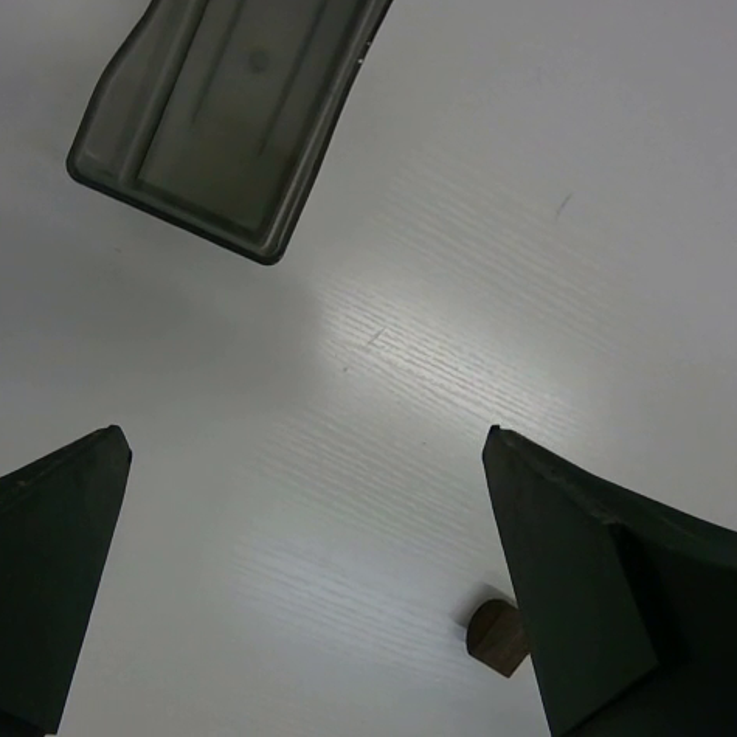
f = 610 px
(1) Check the distance from my fingertips to the small brown block. Answer in inches. Just the number.
Solution: 9.1
(2) Left/right offset of the grey translucent box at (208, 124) with respect to the end effector (inches)? Just the number. Positive means right.
Solution: -1.8
(3) How much more forward travel do the fingers need to be level with the grey translucent box (inches)? Just the number.
Solution: 6.8
